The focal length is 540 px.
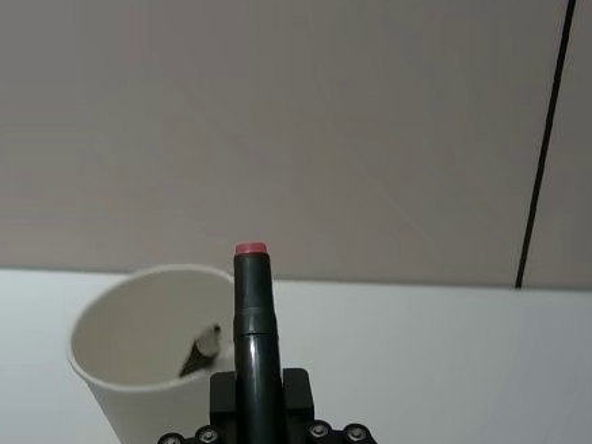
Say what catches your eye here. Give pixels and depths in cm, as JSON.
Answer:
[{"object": "cup", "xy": [129, 372], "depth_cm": 27.6}, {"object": "pen", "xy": [198, 349], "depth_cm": 21.8}, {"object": "red-tipped marker", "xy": [252, 310], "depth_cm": 16.3}]

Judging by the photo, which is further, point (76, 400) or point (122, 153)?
point (122, 153)

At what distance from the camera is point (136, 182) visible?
0.419m

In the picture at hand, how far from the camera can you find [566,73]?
333mm

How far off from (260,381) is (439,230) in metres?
0.283

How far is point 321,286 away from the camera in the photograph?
0.441 meters

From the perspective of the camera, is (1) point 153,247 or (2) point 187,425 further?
(1) point 153,247

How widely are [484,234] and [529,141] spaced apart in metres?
0.077

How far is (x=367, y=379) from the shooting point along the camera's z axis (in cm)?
36.1

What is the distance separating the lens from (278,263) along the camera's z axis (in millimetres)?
445

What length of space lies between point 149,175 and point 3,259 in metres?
0.193

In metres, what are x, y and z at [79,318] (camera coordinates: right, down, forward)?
(-0.108, 0.048, 0.255)

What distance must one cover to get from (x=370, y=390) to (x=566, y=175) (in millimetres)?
193

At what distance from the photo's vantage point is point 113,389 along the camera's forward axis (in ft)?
0.707

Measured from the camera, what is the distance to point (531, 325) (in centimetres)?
39.6

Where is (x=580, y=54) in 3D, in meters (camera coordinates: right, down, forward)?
(0.165, -0.097, 0.326)

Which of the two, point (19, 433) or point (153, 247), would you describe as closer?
point (19, 433)

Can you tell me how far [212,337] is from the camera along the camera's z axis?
0.213 m
